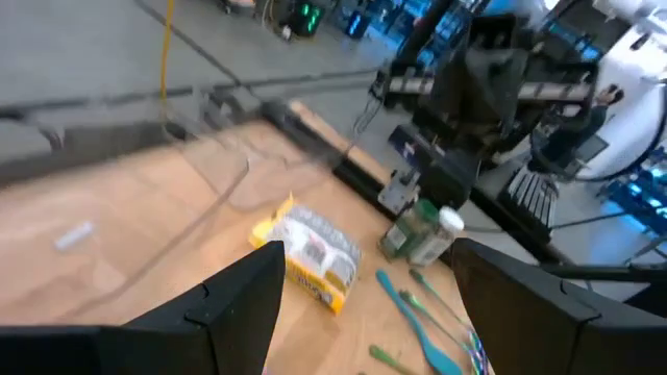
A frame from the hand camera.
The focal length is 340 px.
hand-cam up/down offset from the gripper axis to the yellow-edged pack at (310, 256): 163 mm down
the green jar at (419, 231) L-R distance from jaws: 114 mm to the right
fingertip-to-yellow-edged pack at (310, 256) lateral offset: 43 mm to the left
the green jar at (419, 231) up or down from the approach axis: down
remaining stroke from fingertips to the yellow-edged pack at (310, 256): 267 mm
